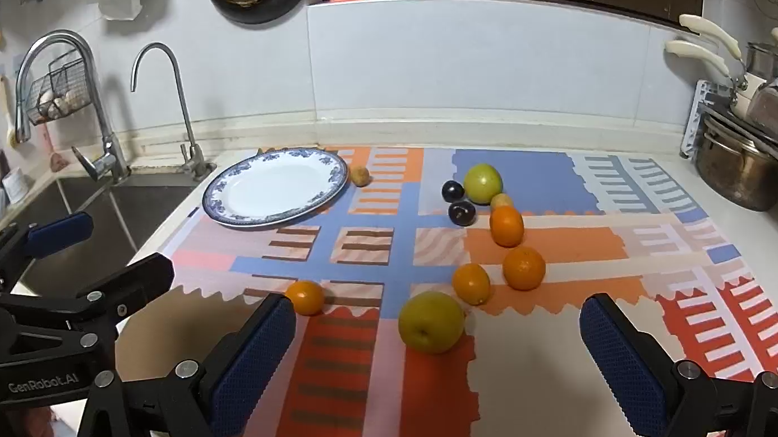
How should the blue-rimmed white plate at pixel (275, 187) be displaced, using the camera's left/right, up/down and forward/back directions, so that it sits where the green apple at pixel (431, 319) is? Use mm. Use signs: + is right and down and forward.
[+229, +96, -228]
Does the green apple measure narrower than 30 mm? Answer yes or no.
No.
